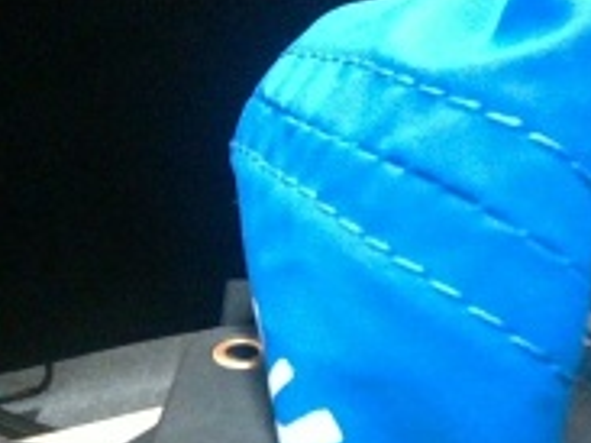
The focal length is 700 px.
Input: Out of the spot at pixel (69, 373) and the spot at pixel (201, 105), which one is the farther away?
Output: spot at pixel (69, 373)
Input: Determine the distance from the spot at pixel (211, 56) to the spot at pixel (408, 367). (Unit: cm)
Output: 95.6
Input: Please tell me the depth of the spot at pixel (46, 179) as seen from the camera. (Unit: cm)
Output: 109.2
